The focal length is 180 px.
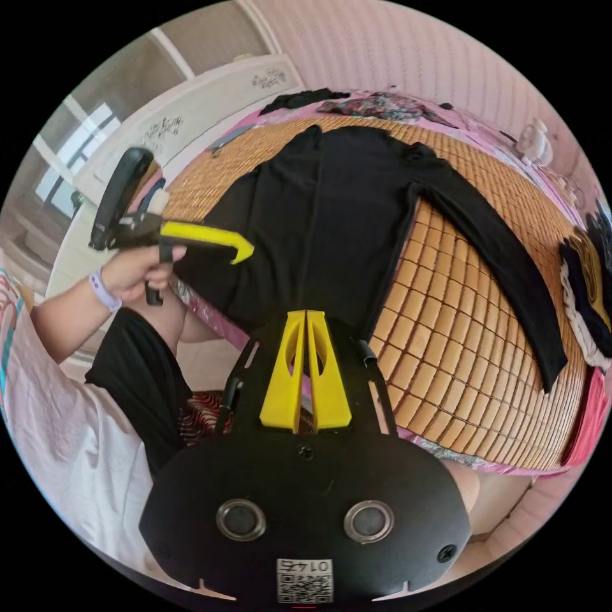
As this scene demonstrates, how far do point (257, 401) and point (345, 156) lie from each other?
1.452 feet

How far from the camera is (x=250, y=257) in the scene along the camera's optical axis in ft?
0.84

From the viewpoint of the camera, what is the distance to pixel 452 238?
19.1 cm

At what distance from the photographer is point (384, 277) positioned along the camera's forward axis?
200 mm

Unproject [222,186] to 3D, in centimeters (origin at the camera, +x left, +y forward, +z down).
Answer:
(23.2, 38.4, -34.3)

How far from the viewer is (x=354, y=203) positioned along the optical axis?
247mm

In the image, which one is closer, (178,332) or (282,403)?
(282,403)

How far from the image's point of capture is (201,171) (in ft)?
1.66

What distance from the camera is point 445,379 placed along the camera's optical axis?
151mm

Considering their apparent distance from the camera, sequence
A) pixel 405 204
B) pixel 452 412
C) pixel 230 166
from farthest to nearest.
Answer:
1. pixel 230 166
2. pixel 405 204
3. pixel 452 412

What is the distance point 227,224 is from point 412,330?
1.160ft

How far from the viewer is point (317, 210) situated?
0.844ft

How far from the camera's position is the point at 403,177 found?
0.791 feet

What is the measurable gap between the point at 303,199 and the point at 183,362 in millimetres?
986

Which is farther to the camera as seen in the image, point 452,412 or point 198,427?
point 198,427

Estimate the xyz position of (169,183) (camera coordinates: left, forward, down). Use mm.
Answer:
(713, 615, -670)

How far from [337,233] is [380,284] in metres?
0.10

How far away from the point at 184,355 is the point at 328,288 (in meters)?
0.97

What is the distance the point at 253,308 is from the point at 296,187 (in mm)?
242

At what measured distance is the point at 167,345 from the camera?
28.4 cm

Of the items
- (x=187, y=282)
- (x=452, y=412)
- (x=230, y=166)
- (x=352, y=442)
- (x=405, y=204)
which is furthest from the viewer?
(x=230, y=166)

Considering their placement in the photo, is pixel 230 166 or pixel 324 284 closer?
pixel 324 284

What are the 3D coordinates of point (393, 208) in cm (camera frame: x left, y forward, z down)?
(-13.1, 22.8, -16.0)
